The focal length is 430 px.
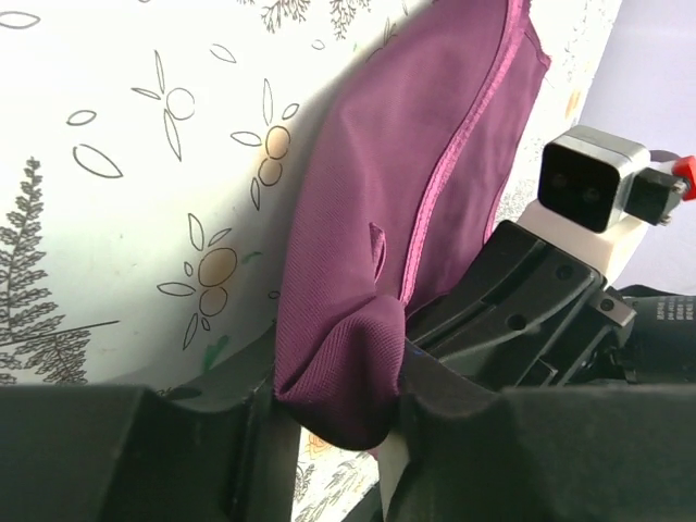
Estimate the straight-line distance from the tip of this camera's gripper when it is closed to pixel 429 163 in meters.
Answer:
0.081

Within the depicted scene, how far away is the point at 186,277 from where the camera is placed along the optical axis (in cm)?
10.4

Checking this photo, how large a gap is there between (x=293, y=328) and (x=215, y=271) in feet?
0.084

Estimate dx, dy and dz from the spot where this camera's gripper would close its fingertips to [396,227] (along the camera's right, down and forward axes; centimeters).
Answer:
(2.5, -3.4, 3.1)

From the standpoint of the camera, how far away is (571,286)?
0.194 m

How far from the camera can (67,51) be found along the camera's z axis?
6.8cm

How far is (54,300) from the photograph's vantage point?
0.261ft

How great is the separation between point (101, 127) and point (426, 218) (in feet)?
0.469

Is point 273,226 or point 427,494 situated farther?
point 273,226

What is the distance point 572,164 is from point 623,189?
0.026 meters

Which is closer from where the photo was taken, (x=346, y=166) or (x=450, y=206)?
(x=346, y=166)

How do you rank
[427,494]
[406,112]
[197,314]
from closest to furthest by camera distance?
[427,494] → [197,314] → [406,112]

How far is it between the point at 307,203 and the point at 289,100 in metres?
0.028

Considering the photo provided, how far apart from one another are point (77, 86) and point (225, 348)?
78 millimetres

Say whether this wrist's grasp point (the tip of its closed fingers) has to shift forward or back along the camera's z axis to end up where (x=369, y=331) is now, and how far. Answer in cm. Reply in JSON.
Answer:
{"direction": "back", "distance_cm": 4.4}

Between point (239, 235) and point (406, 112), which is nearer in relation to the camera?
point (239, 235)

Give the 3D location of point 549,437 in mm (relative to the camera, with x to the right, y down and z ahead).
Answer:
(16, 13, 31)

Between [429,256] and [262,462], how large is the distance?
0.545ft

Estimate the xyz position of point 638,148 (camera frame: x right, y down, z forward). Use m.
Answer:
(0.137, -0.053, 0.193)

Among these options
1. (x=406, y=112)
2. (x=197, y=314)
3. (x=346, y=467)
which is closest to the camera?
(x=197, y=314)

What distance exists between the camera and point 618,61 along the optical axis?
564 mm

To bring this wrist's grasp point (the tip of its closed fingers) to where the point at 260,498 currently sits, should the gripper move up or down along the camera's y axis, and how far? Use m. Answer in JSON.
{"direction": "down", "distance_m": 0.021}

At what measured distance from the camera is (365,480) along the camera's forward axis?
0.982 feet

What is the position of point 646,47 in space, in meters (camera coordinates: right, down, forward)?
(0.399, -0.283, 0.548)

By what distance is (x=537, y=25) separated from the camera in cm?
27.2

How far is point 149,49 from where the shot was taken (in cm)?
7.8

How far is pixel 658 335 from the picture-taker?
9.27 inches
